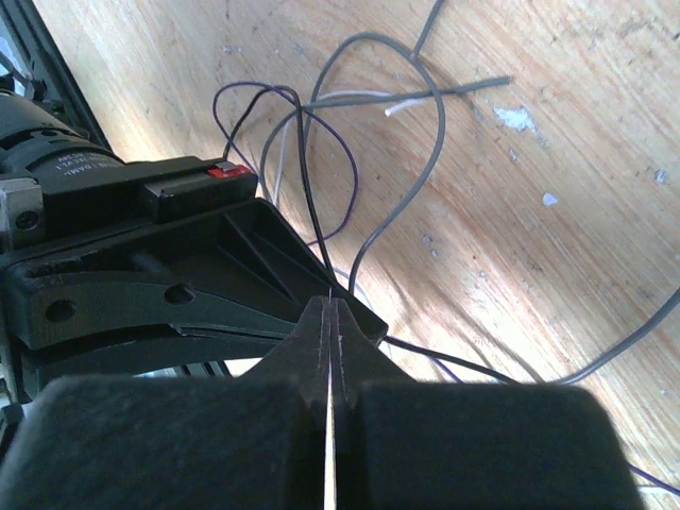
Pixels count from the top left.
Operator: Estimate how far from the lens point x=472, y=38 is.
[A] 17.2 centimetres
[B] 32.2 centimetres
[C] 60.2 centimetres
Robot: A
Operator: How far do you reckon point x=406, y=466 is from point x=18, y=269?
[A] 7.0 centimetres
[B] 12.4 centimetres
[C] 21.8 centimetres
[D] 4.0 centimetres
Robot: B
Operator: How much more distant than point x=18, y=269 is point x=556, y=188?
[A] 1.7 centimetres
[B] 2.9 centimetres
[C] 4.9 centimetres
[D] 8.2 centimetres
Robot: C
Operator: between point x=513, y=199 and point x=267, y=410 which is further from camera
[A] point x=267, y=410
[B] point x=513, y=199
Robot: B
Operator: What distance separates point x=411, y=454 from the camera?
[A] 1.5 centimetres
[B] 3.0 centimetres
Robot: B
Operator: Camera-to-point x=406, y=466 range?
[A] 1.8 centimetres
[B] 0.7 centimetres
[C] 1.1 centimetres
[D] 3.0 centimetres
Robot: D
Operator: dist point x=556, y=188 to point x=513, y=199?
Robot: 1.6 centimetres.
